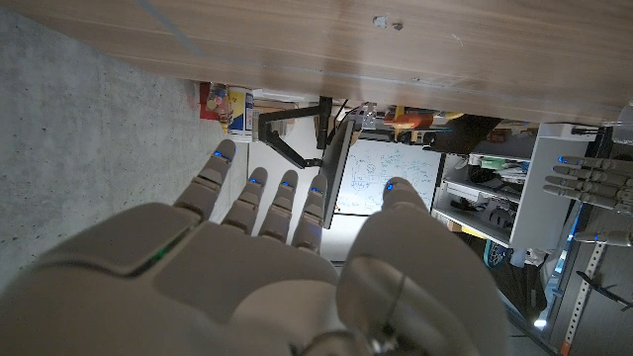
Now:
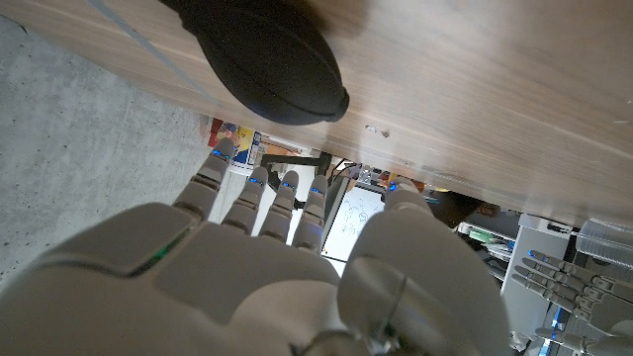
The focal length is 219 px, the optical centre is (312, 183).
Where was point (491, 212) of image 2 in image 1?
[501, 138]
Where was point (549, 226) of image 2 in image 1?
[573, 131]
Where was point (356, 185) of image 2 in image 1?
[360, 137]
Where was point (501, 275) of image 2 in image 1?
[517, 198]
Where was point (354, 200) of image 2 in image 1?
[359, 152]
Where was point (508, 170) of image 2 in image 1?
[549, 42]
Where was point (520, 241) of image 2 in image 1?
[537, 157]
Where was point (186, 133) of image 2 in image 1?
[174, 107]
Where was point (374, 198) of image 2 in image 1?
[380, 146]
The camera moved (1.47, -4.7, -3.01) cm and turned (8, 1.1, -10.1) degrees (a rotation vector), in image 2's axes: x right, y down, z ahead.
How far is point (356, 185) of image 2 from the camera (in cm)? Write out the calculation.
Match in image 1: (360, 137)
Lens distortion: small
Without the rotation = (360, 137) rotated by (-8, -1.1, 10.1) degrees = (359, 177)
Disparity in y = 177 - 185 = -8 px, too small to triangulate
Depth by eye ≈ 229.4 cm
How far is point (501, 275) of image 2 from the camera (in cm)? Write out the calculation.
Match in image 1: (517, 198)
Lens distortion: small, but non-square pixels can throw off triangulation
Depth by eye ≈ 181.8 cm
